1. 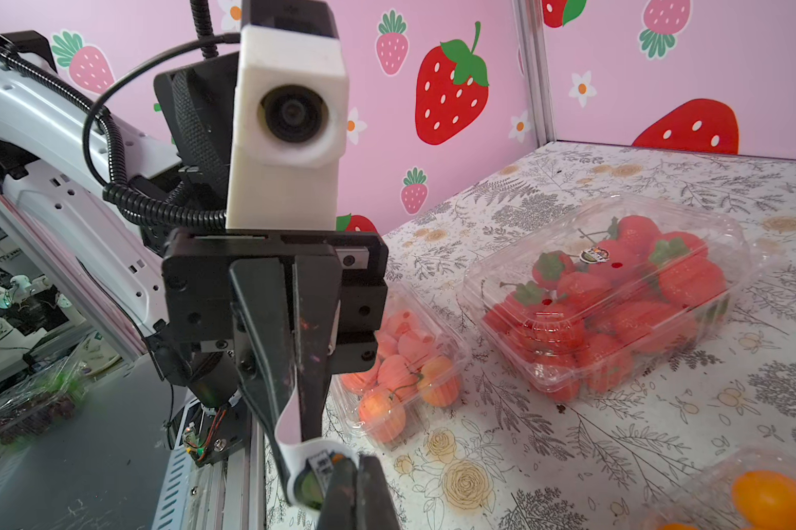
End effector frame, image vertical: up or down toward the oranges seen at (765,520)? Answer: Down, in the image.
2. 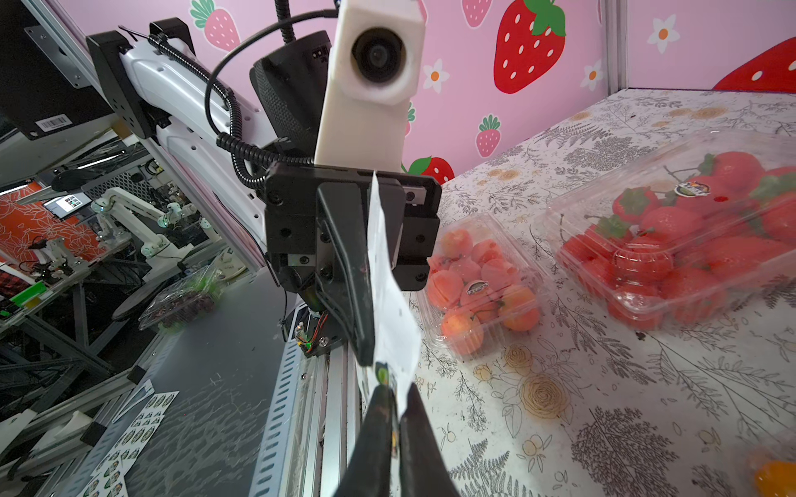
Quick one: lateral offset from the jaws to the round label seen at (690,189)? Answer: From here, 0.263 m to the right.
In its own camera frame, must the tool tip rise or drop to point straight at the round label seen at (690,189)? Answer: Up, in the image.
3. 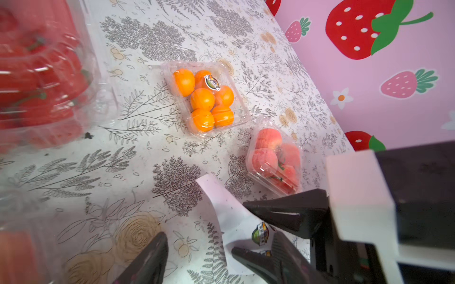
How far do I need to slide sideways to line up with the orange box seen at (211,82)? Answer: 0.014 m to the left, more or less.
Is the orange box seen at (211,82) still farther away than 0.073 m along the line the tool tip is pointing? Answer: yes
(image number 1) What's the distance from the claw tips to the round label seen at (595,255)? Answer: Approximately 0.306 m.
